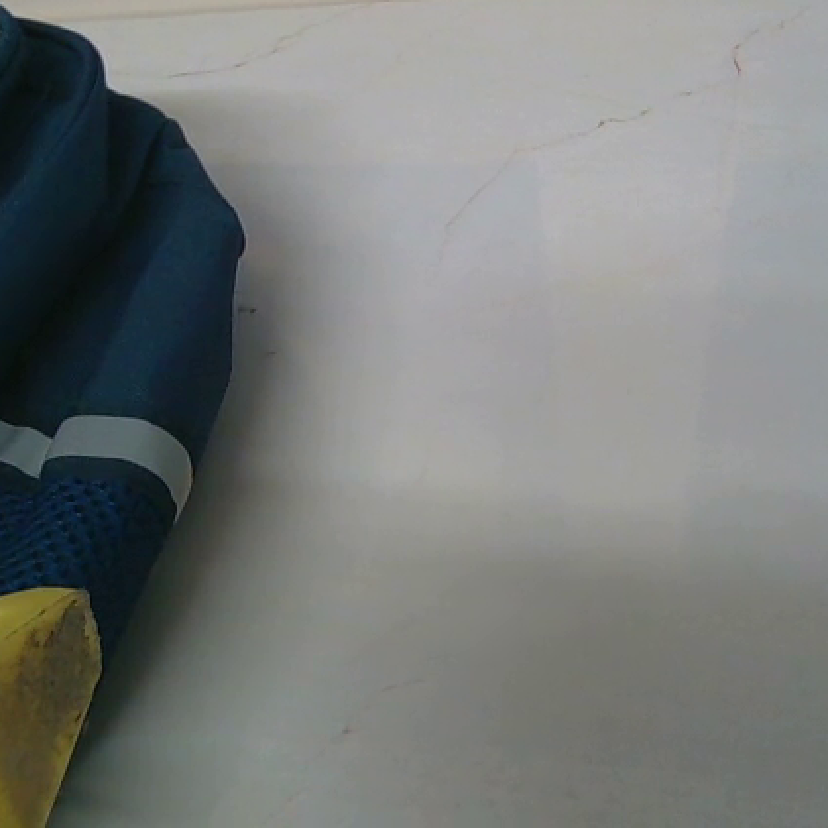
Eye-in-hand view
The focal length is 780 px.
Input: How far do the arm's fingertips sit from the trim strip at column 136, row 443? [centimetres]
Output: Approx. 10.3 centimetres.
